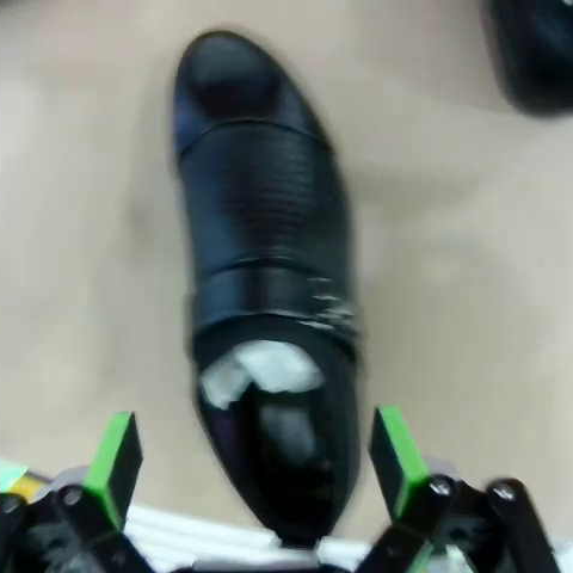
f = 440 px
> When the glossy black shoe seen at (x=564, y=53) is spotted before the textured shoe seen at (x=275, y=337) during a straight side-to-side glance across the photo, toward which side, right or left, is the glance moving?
Left.
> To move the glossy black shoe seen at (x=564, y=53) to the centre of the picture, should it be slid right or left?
Left.
